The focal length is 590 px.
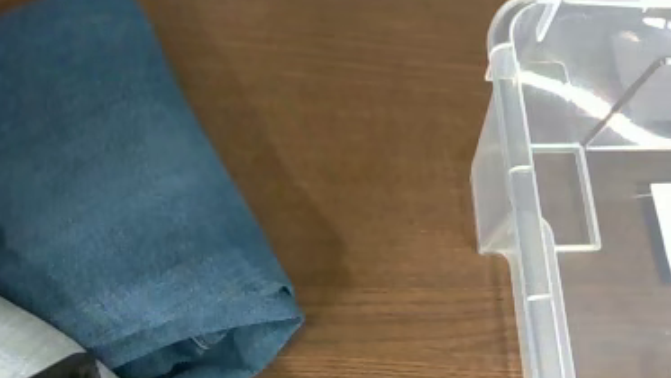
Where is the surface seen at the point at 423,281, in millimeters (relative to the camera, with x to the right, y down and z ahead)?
(53, 55, 343)

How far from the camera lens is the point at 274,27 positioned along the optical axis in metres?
0.409

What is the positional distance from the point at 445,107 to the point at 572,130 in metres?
0.084

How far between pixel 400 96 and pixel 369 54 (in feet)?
0.125

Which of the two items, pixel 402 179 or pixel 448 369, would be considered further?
pixel 402 179

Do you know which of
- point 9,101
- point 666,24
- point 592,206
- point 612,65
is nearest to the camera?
point 666,24

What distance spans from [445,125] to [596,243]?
121 millimetres

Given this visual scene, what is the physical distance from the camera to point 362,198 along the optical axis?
363 mm

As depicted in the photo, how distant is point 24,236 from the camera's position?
300mm

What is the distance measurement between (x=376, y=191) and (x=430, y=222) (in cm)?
3.8

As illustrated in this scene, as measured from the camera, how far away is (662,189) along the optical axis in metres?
0.359

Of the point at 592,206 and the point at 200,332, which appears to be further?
the point at 592,206

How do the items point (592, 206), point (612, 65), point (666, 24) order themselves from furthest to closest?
point (592, 206)
point (612, 65)
point (666, 24)

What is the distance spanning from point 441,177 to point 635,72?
129mm

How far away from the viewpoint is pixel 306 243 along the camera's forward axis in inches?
13.87

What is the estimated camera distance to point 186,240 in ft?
0.976

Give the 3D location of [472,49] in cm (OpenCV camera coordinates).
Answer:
(9.7, -9.8, 40.2)

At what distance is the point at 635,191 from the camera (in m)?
0.359

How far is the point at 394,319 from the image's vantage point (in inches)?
13.20

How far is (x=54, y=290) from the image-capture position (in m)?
0.290

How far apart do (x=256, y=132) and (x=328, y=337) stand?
5.38 inches

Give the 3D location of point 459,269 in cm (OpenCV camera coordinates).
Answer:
(7.5, 4.8, 34.5)

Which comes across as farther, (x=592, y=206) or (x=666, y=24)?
(x=592, y=206)
